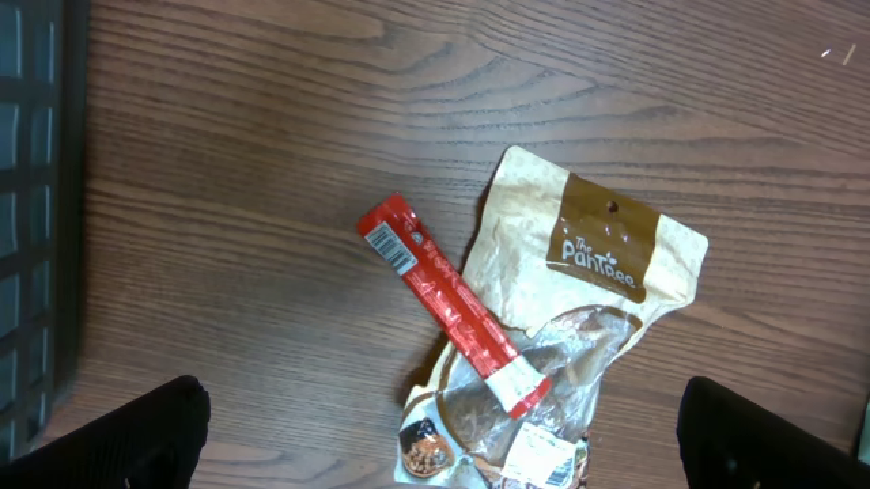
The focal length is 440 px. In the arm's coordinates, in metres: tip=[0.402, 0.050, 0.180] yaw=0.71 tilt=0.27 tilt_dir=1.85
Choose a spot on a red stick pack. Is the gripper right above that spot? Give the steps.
Red stick pack: pixel (390, 228)
Spot straight below the gripper: (402, 241)
Error right in the picture: about -0.006 m
Error up in the picture: about 0.007 m
Picture right, in the arm's axes = (cos(yaw), sin(yaw)) = (cos(0.71), sin(0.71)) = (0.758, 0.652)
Picture up, in the arm's axes = (-sin(yaw), cos(yaw)) = (-0.652, 0.758)
Move = error right * picture right + error up * picture up = -0.006 * (0.758, 0.652) + 0.007 * (-0.652, 0.758) = (-0.009, 0.001) m
New position = tip + move = (0.402, 0.050) + (-0.009, 0.001) = (0.393, 0.051) m
Length of the move = sqrt((-0.009)^2 + 0.001^2) = 0.009 m
Lined up (within 0.02 m)? 0.009 < 0.02, so yes
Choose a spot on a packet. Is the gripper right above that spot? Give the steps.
Packet: pixel (585, 262)
Spot straight below the gripper: (402, 241)
Error right in the picture: about 0.108 m
Error up in the picture: about -0.011 m
Picture right, in the arm's axes = (cos(yaw), sin(yaw)) = (cos(0.71), sin(0.71)) = (0.758, 0.652)
Picture up, in the arm's axes = (-sin(yaw), cos(yaw)) = (-0.652, 0.758)
Move = error right * picture right + error up * picture up = 0.108 * (0.758, 0.652) + (-0.011) * (-0.652, 0.758) = (0.089, 0.062) m
New position = tip + move = (0.402, 0.050) + (0.089, 0.062) = (0.491, 0.112) m
Length of the move = sqrt(0.089^2 + 0.062^2) = 0.108 m
Lined up (within 0.02 m)? 0.108 >= 0.02, so no
